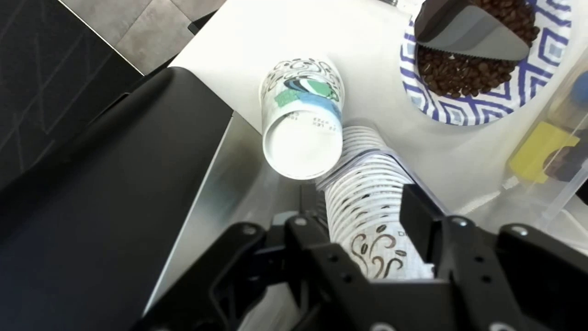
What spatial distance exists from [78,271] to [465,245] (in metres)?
0.156

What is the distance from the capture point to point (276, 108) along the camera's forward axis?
0.884ft

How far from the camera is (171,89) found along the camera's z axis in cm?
31.2

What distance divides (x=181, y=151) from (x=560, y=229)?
14.35 inches

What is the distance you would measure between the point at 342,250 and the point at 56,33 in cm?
146.0

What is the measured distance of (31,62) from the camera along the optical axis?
1232 mm

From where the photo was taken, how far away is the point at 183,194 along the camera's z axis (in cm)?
22.9

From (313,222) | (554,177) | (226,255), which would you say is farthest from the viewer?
(554,177)

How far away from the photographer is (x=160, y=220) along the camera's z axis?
0.199m

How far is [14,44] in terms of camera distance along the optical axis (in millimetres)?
1201

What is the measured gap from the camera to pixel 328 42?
1.116 feet

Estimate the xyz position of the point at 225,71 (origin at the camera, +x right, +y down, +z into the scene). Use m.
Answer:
(-0.074, -0.100, 0.356)

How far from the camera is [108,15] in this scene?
1137 mm

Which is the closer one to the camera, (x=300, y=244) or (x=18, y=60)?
(x=300, y=244)

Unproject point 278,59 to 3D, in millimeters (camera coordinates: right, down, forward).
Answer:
(-18, -110, 348)

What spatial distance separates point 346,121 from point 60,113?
1371mm

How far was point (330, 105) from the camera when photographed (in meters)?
0.268

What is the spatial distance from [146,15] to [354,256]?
3.945 ft

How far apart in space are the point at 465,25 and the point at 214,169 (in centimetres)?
24.8

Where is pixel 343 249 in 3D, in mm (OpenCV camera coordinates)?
(14, 25, 101)

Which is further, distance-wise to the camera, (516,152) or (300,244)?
(516,152)

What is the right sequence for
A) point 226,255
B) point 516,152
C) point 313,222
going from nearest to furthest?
point 226,255
point 313,222
point 516,152

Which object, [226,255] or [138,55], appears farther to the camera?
[138,55]
